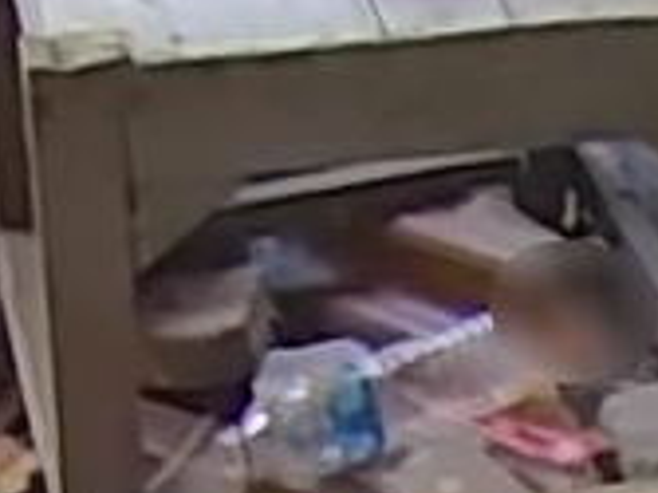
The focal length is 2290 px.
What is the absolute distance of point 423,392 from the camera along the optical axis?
4.874ft

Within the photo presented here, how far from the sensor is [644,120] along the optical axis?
45.15 inches

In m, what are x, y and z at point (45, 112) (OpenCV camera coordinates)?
(-0.137, -0.066, 1.138)

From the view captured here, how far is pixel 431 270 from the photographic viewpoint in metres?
1.596

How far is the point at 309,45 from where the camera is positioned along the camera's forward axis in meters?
1.098

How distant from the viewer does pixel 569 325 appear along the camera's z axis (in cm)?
151.3

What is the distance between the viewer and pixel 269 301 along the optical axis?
1572 millimetres

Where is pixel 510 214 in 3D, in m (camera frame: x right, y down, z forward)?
(0.129, -0.022, 1.633)

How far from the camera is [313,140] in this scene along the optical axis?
1129 mm

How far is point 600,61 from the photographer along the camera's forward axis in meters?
1.125

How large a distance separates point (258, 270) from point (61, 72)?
0.495m

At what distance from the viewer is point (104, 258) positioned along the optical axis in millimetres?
1191

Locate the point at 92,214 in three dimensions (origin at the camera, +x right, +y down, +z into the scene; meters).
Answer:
(-0.118, -0.016, 1.175)
